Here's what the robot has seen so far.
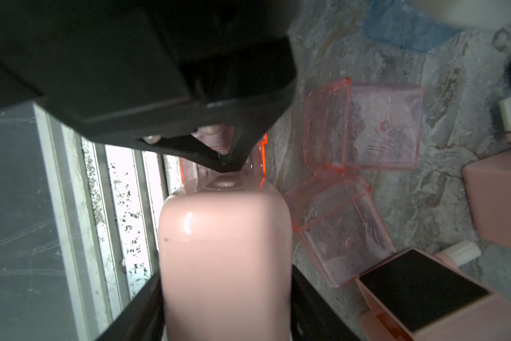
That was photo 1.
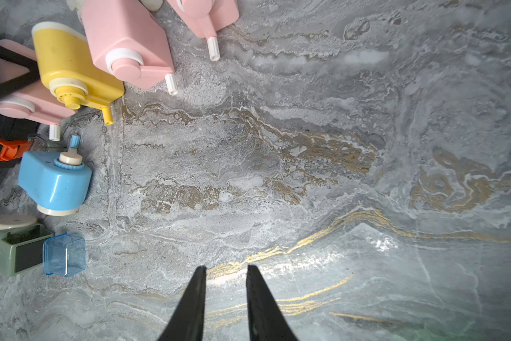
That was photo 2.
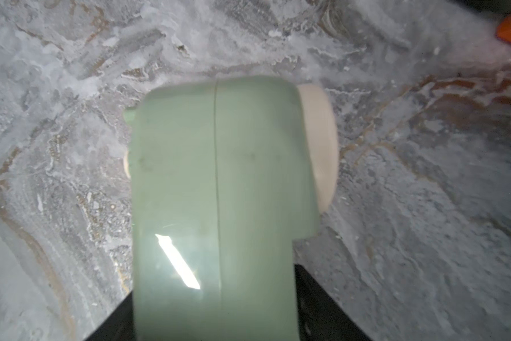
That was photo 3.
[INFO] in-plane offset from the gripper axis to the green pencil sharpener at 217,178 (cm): left by 0; up by 6
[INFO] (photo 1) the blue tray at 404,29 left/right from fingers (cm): right by 12
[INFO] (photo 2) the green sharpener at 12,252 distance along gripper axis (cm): 14
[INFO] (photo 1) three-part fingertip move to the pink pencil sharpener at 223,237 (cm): left by 0; up by 3; back by 1
